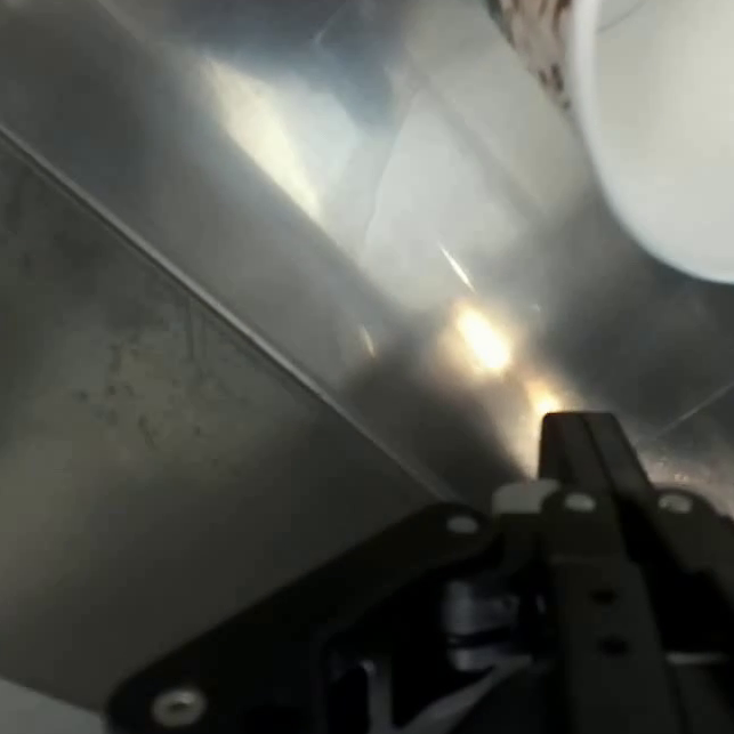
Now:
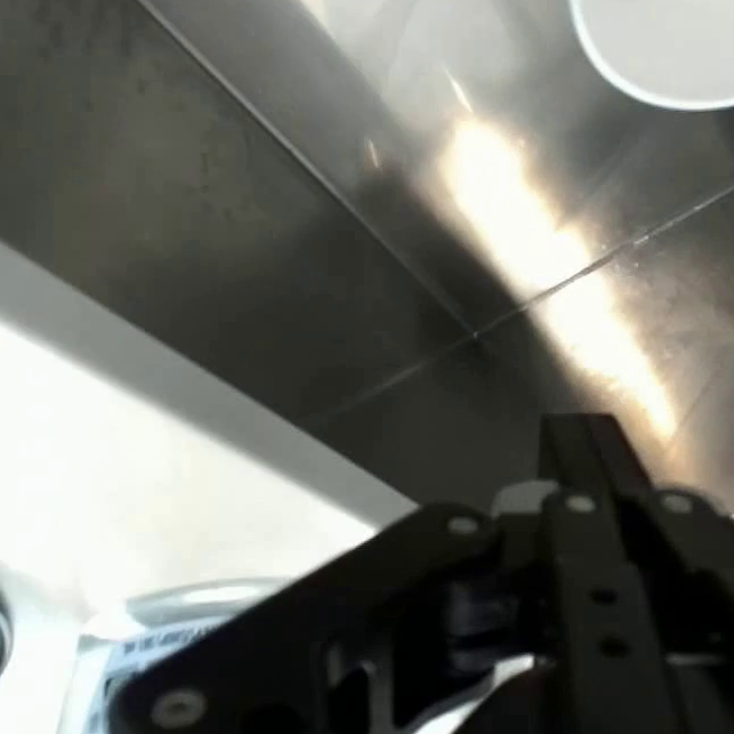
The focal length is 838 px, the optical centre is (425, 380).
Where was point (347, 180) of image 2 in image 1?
[326, 370]
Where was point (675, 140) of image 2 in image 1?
[717, 293]
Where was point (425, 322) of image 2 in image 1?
hidden
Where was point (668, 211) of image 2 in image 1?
[717, 377]
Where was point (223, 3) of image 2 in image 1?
[155, 166]
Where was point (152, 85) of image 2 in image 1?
[50, 261]
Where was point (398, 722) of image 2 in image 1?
on the gripper
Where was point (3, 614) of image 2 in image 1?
out of view
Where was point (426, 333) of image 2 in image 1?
hidden
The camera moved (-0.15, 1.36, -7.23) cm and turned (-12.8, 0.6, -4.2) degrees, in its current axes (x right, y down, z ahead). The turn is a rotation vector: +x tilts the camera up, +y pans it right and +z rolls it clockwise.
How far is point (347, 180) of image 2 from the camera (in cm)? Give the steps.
Same point in image 1: (326, 370)
Lens distortion: small
With the camera's turn undone = (326, 370) rotated by (12.8, -0.6, 4.2) degrees = (322, 171)
Disparity in x = 322 − 347 = -25 px
Pixels from centre = 322 − 425 = -103 px
Depth = (focal length × move right − pixels from centre × move ahead) ÷ disparity = (838 × (-0.15) − (-103) × (-7.23)) ÷ (-25) = (-125.7 − 744.69) ÷ (-25) = -870.39 ÷ (-25) = 34.8 cm
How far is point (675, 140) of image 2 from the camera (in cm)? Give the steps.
Same point in image 1: (717, 293)
Lens distortion: small
With the camera's turn undone = (717, 293) rotated by (12.8, -0.6, 4.2) degrees = (734, 120)
Disparity in x = 734 − 675 = 59 px
Pixels from centre = 734 − 425 = 309 px
Depth = (focal length × move right − pixels from centre × move ahead) ÷ disparity = (838 × (-0.15) − 309 × (-7.23)) ÷ 59 = (-125.7 − (-2234.07)) ÷ 59 = 2108.37 ÷ 59 = 35.7 cm
